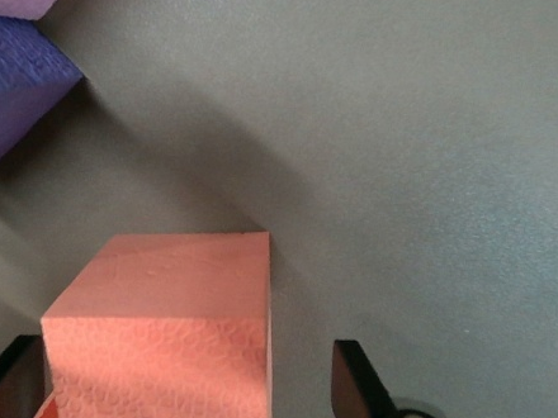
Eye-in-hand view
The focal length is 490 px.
Q1. Distance from the end of the fingers to the orange foam cube near (166, 364), please. Answer in mm. Tell me briefly.
A1. 38 mm away.

